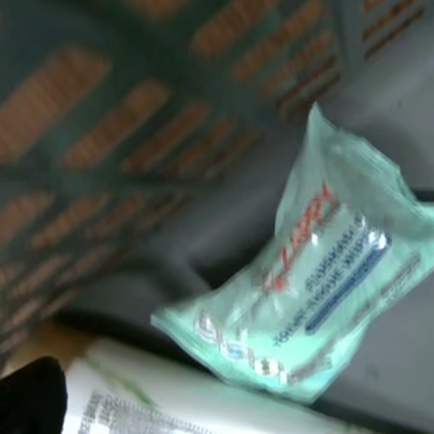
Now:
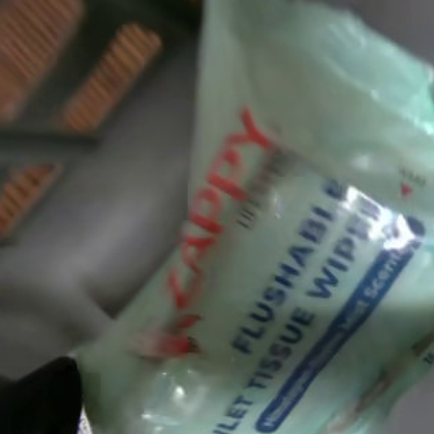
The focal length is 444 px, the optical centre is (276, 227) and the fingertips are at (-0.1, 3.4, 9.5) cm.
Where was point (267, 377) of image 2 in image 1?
[316, 304]
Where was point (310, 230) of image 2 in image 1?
[345, 239]
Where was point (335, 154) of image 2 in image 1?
[358, 204]
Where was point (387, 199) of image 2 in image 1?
[378, 226]
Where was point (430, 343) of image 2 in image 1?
[390, 292]
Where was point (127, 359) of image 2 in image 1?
[252, 290]
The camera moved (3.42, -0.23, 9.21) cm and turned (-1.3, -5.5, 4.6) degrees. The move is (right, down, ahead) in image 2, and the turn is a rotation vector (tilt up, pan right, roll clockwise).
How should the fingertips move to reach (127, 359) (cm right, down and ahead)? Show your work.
In image 1: (252, 290)
Lens distortion: small
With the camera's turn undone = (252, 290) rotated by (1.3, 5.5, -4.6) degrees = (299, 280)
Disparity in x = 299 - 127 = 172 px
Pixels from centre = 299 - 276 = 23 px
Depth = (focal length * move right - pixels from centre * move ahead) / disparity = (444 * 3.42 - 23 * 9.21) / 172 = (1518.48 - 211.83) / 172 = 1306.65 / 172 = 7.6 cm
Right of the camera = (x - centre x) * depth / focal length = (127 - 276) * 7.6 / 444 = -2.6 cm
Down from the camera = (y - centre y) * depth / focal length = (359 - 227) * 7.6 / 444 = 2.3 cm
Offset = (right, down, depth) - fingertips = (-2.6, 2.3, 7.6) - (-0.1, 3.4, 9.5) = (-2.5, -1.1, -1.9) cm
Would closing now pinch that exact spot? maybe
